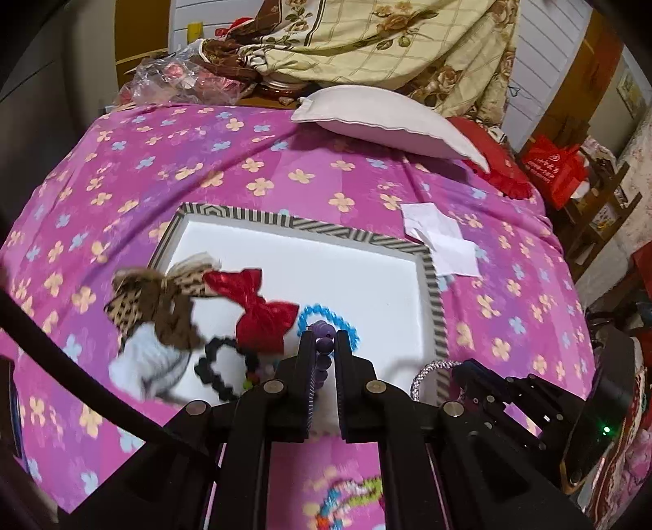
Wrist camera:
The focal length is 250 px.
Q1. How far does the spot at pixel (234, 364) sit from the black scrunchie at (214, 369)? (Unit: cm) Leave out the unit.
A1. 2.2

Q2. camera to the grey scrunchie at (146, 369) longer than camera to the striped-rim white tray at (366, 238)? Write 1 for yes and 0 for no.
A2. 0

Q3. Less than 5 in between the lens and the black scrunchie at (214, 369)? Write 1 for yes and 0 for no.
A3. 0

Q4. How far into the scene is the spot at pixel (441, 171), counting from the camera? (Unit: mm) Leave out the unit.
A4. 505

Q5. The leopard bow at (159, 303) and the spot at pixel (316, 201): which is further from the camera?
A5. spot at pixel (316, 201)

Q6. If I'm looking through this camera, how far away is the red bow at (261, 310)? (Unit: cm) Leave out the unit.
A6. 24.0

